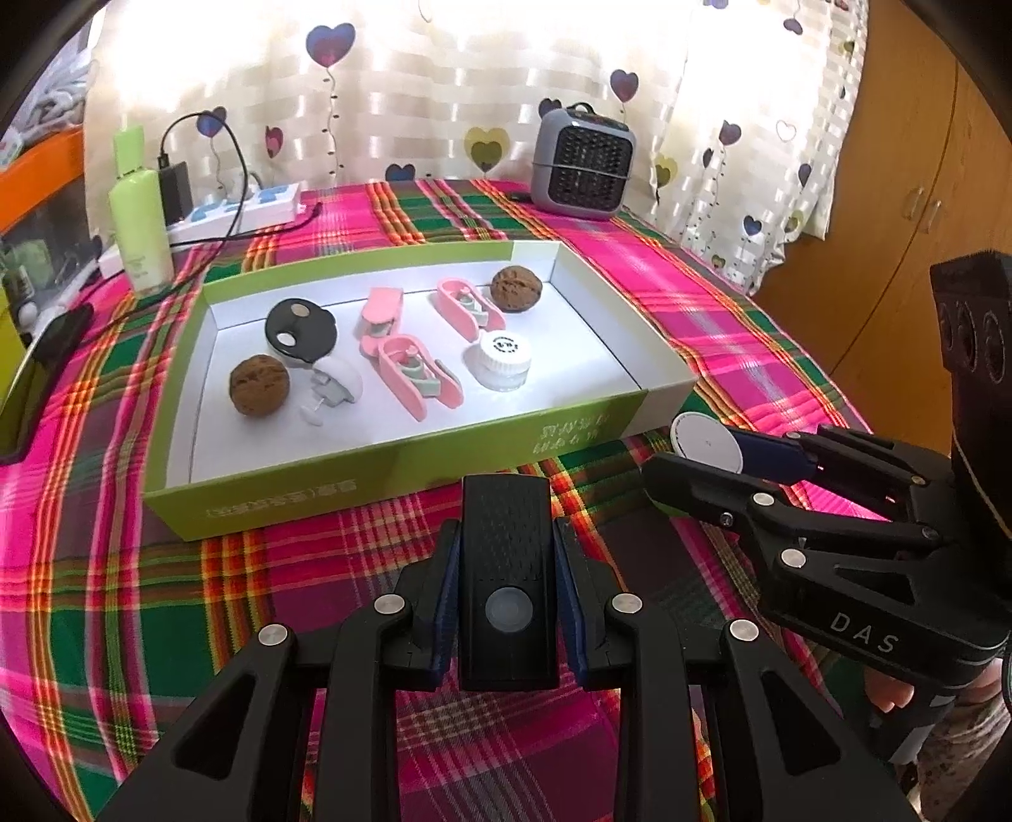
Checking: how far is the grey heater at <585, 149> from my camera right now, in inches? 13.4 inches.
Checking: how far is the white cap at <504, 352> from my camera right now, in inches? 7.3 inches.
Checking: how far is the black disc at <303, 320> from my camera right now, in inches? 7.1 inches.
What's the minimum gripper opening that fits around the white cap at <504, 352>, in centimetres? 2.7 centimetres.
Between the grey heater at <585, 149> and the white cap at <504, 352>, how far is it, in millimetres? 326 millimetres.
